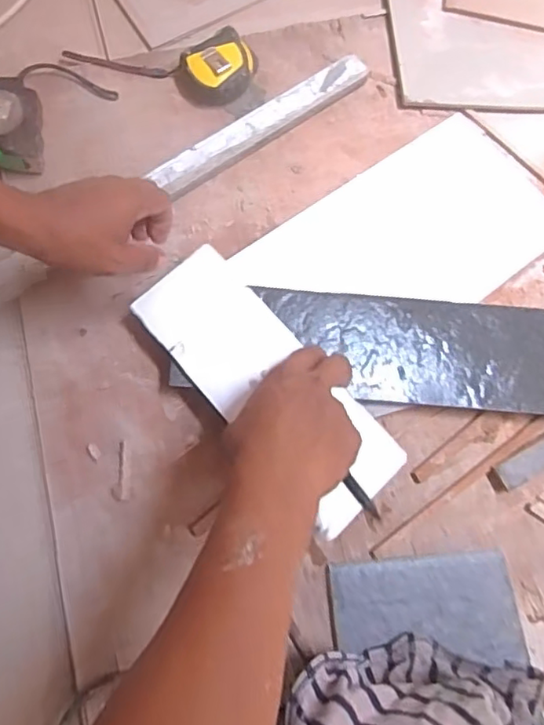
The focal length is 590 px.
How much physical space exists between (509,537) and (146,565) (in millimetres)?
306

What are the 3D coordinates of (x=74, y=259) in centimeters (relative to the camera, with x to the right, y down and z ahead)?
(-14.6, -7.6, 41.5)

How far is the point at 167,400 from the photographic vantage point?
21.63 inches

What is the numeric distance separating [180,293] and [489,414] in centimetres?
30.1

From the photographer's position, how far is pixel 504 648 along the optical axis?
1.801 ft

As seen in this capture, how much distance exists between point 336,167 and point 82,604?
46.0cm

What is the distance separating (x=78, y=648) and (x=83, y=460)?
13.6 cm

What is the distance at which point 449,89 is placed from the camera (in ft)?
2.032

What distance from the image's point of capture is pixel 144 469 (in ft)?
1.767

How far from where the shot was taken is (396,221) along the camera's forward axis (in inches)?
23.28

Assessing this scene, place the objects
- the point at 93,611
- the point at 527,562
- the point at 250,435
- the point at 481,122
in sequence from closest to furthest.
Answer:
1. the point at 250,435
2. the point at 93,611
3. the point at 527,562
4. the point at 481,122

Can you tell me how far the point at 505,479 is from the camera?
1.883 ft

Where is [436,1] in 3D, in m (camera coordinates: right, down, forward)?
(0.200, -0.428, 0.641)

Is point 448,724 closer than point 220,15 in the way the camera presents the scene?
Yes

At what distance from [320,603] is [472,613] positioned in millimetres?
120

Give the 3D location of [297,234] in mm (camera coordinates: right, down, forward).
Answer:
(24, -128, 572)

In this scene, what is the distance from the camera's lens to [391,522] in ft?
1.849

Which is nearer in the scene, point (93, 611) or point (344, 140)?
point (93, 611)

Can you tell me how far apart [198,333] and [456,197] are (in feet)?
1.010

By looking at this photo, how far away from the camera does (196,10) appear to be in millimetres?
601

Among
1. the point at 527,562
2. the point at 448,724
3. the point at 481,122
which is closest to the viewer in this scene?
the point at 448,724

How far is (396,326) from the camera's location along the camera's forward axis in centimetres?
55.8

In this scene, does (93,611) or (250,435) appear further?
(93,611)
